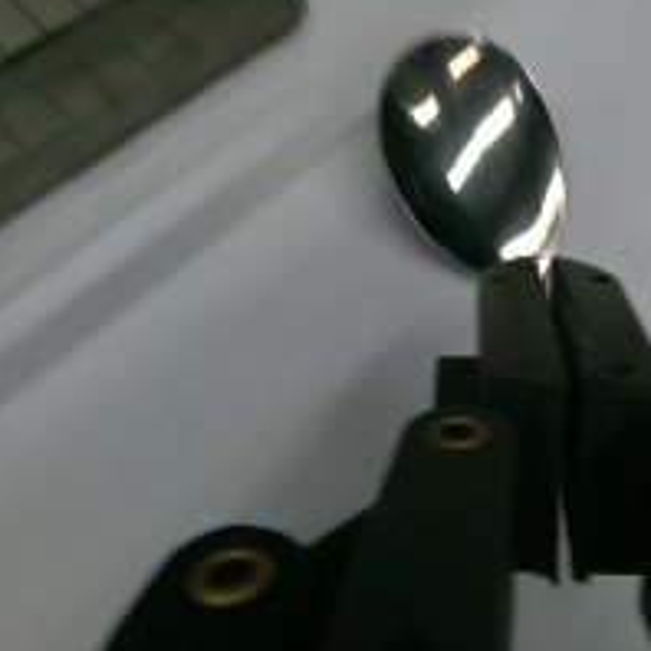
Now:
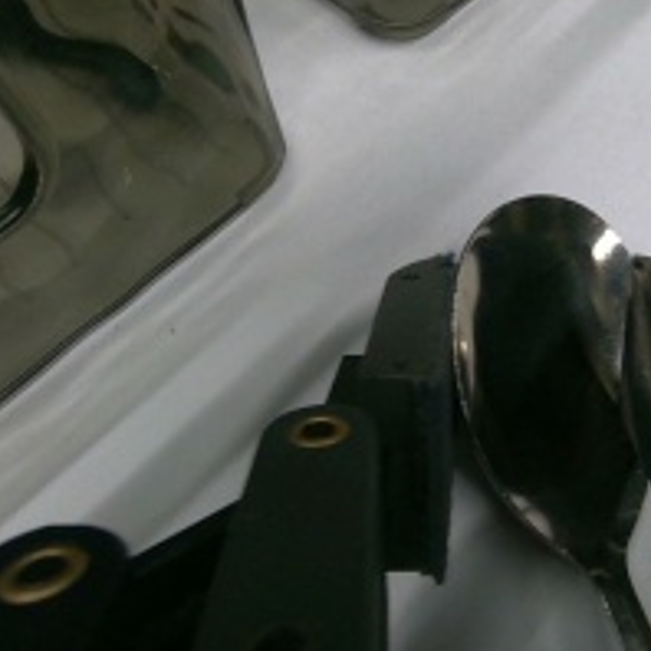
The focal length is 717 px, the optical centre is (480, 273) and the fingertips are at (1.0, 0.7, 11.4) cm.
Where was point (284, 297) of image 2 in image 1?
[303, 105]
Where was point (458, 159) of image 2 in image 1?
[434, 18]
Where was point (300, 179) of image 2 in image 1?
[317, 26]
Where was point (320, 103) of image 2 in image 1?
out of view
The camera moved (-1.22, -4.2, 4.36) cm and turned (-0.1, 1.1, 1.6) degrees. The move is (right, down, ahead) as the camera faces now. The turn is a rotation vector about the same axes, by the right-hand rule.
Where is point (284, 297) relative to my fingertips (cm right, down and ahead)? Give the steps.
Match in image 1: (303, 105)
Lens distortion: small
Corrected for the turn = (303, 105) rotated by (0.1, -1.1, -1.6) degrees = (284, 108)
Shift in y = 108 - 297 = -189 px
Pixels from centre = 108 - 273 = -165 px
Depth = (focal length * move down - pixels from centre * move ahead) / shift = (717 * (-4.2) - (-165) * 4.36) / (-189) = (-3011.4 - (-719.4)) / (-189) = -2292 / (-189) = 12.1 cm
Right of the camera = (x - centre x) * depth / focal length = (284 - 480) * 12.1 / 717 = -3.3 cm
Down from the camera = (y - centre y) * depth / focal length = (297 - 273) * 12.1 / 717 = 0.4 cm
Offset = (right, down, depth) - fingertips = (-3.3, 0.4, 12.1) - (1.0, 0.7, 11.4) = (-4.3, -0.3, 0.7) cm
Is that point where the fingertips would close? maybe
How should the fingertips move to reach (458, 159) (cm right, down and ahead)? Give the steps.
Match in image 1: (434, 18)
Lens distortion: small
Corrected for the turn = (434, 18) rotated by (0.1, -1.1, -1.6) degrees = (413, 18)
Shift in y = 18 - 159 = -141 px
Pixels from centre = 18 - 273 = -255 px
Depth = (focal length * move down - pixels from centre * move ahead) / shift = (717 * (-4.2) - (-255) * 4.36) / (-141) = (-3011.4 - (-1111.8)) / (-141) = -1899.6 / (-141) = 13.5 cm
Right of the camera = (x - centre x) * depth / focal length = (458 - 480) * 13.5 / 717 = -0.4 cm
Down from the camera = (y - centre y) * depth / focal length = (159 - 273) * 13.5 / 717 = -2.1 cm
Offset = (right, down, depth) - fingertips = (-0.4, -2.1, 13.5) - (1.0, 0.7, 11.4) = (-1.4, -2.8, 2.1) cm
Is that point where the fingertips would close? no
